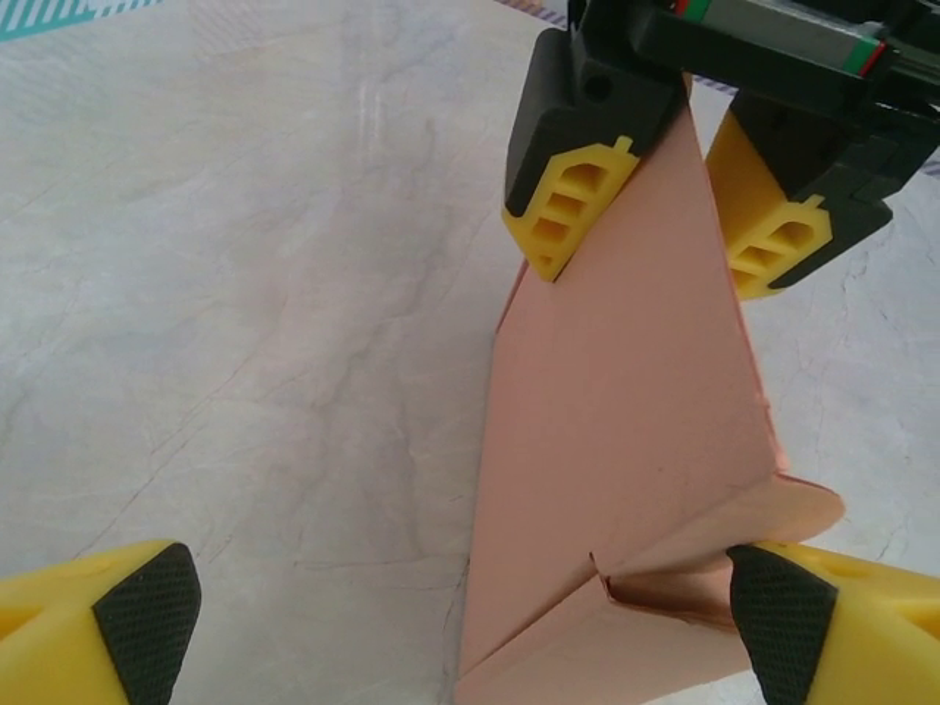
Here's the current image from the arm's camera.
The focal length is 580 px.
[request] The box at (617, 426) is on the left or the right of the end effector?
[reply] Confirmed: right.
